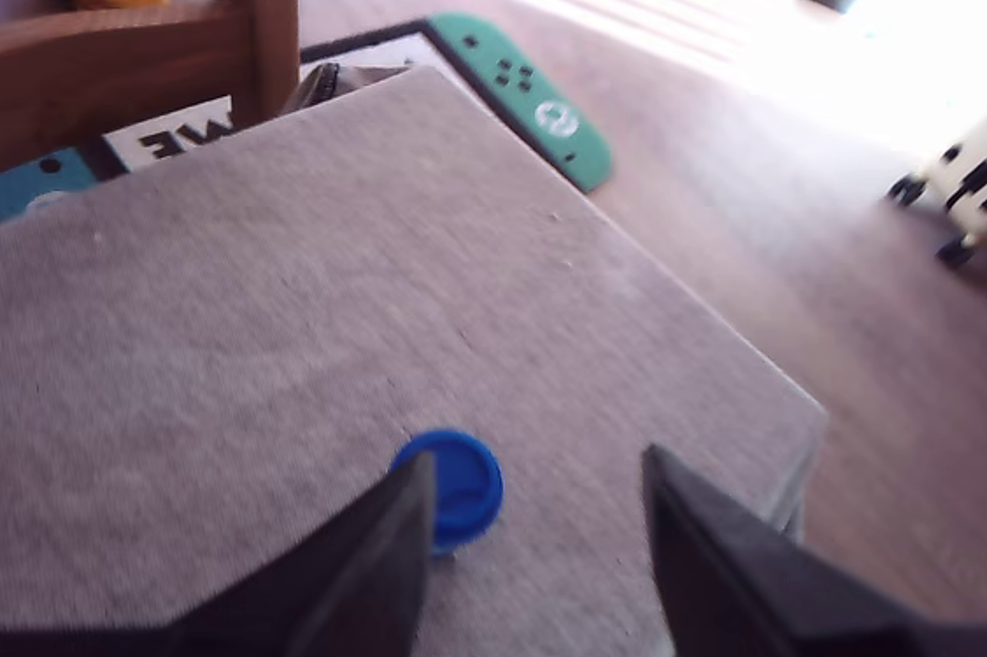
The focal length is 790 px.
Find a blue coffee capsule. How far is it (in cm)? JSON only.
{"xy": [449, 484], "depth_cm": 25.4}
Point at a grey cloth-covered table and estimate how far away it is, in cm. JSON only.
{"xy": [255, 344], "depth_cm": 30.6}
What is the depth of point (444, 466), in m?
0.256
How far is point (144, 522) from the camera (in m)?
0.255
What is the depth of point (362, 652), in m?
0.094
